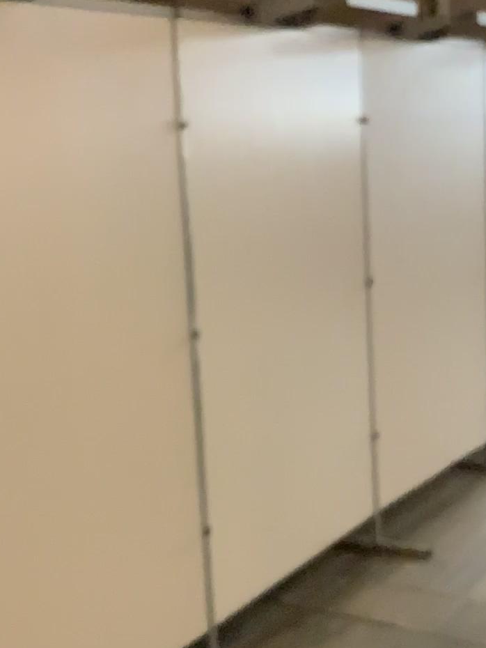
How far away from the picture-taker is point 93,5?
2.85m

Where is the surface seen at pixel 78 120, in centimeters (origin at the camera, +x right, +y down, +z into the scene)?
(-42, -51, 283)

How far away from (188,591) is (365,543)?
1263 mm

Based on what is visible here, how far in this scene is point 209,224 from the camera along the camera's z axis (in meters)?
3.35

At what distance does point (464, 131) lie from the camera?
4993 mm

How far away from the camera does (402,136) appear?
14.9 feet

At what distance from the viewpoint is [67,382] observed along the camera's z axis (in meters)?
2.83

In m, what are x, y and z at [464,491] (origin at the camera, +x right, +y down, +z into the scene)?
(0.96, 0.73, 4.97)

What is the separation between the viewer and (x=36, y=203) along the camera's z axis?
8.87 feet

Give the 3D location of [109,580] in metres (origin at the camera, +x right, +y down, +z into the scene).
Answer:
(-0.36, 0.69, 3.02)

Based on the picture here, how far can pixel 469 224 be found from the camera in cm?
506

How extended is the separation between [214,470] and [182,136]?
1.00 m

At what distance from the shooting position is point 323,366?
3997mm

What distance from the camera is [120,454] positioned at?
9.93ft
